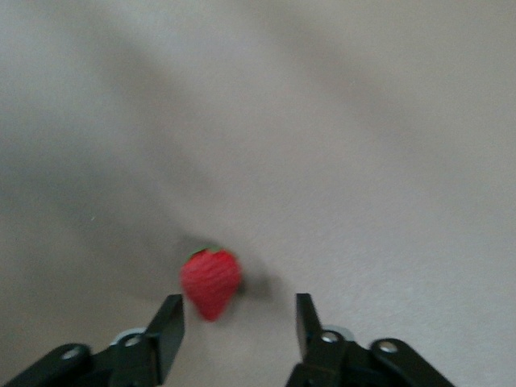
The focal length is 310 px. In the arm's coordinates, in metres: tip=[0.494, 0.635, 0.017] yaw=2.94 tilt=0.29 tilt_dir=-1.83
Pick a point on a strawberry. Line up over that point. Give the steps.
Strawberry: at (211, 282)
Spot straight below the gripper: (240, 302)
Offset right in the picture ≈ -0.015 m
Offset up in the picture ≈ 0.013 m
Picture right, in the arm's axes = (cos(yaw), sin(yaw)) = (cos(2.94), sin(2.94)) = (-0.980, 0.200)
Picture up, in the arm's axes = (-sin(yaw), cos(yaw)) = (-0.200, -0.980)
Move = offset right · picture right + offset up · picture up = -0.015 · (-0.980, 0.200) + 0.013 · (-0.200, -0.980) = (0.012, -0.016) m
New position = tip + move = (0.494, 0.635) + (0.012, -0.016) = (0.506, 0.619) m
Distance to move = √(0.012² + (-0.016)²) = 0.02000 m
Lined up to begin with (within 0.02 m)? 0.02000 ≥ 0.02, so no
